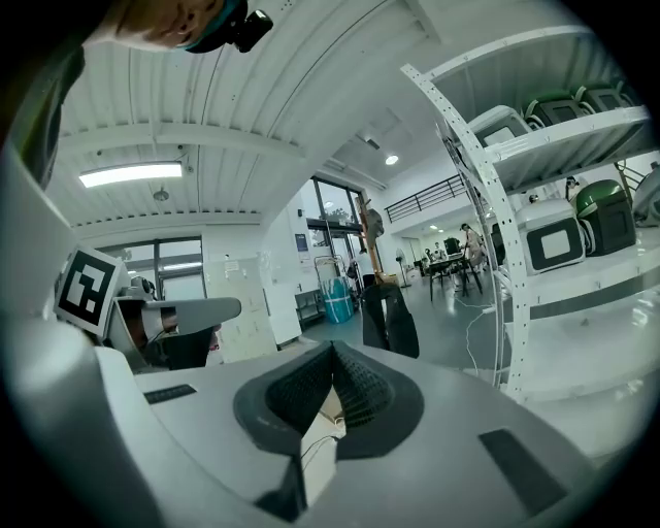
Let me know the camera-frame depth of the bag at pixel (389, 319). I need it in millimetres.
818 millimetres or so.

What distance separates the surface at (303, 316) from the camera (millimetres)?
About 3363 millimetres.

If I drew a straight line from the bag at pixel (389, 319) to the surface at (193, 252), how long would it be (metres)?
It comes to 3.464 metres.

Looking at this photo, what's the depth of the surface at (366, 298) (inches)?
It's 36.3 inches away.

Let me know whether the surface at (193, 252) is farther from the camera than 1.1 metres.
Yes.

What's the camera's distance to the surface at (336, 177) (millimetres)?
Looks like 5362 millimetres.

